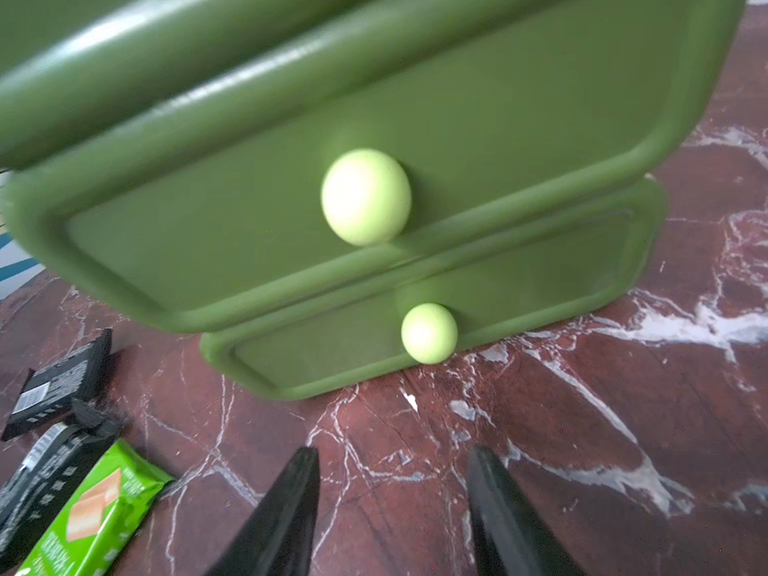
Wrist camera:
The sideways correction needed to align the end effector with the drawer at (x=545, y=271) is 6.3 centimeters right.
Lining the jaws up with the green packet requires a translation of 15.0 centimeters left and 9.5 centimeters down.
In the end effector frame, the vertical misalignment between the approach axis and the drawer at (x=545, y=271) is 2.5 centimeters up.
The gap between the jaw tips and the round pale green knob at (x=367, y=198) is about 6.9 centimeters.
